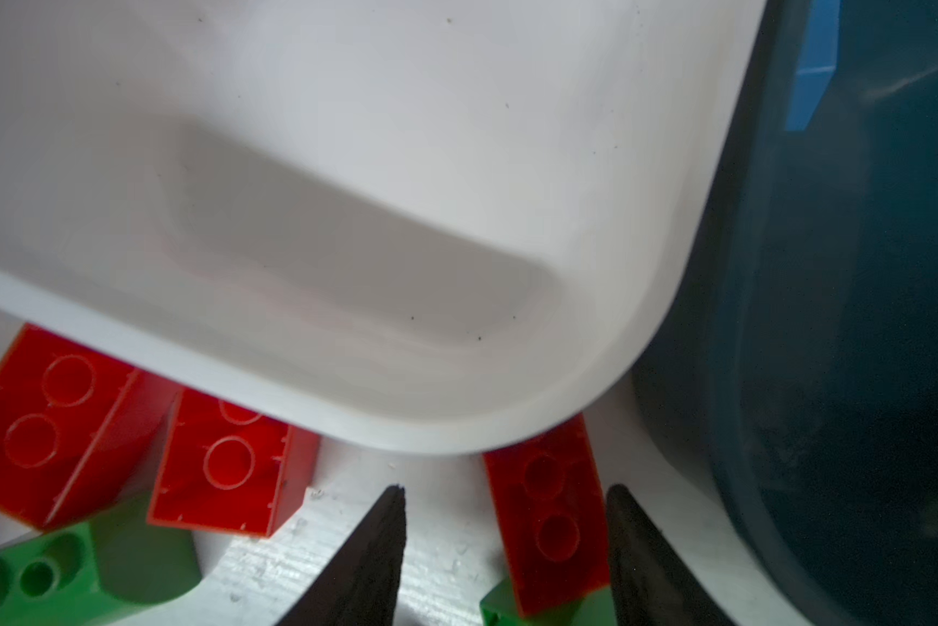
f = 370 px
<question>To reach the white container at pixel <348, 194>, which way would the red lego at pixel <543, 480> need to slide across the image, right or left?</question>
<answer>left</answer>
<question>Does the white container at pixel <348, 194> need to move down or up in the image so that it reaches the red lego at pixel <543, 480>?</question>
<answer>down</answer>
